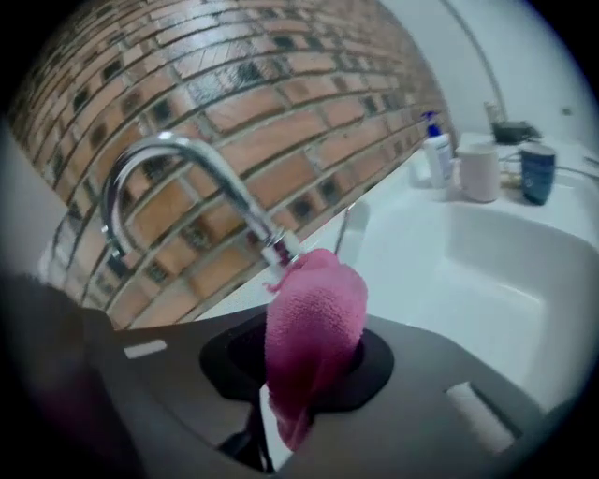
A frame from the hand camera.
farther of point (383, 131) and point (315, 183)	point (383, 131)
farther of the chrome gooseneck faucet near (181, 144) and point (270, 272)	point (270, 272)
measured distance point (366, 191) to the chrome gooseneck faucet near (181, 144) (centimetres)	31
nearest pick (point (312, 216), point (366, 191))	point (312, 216)
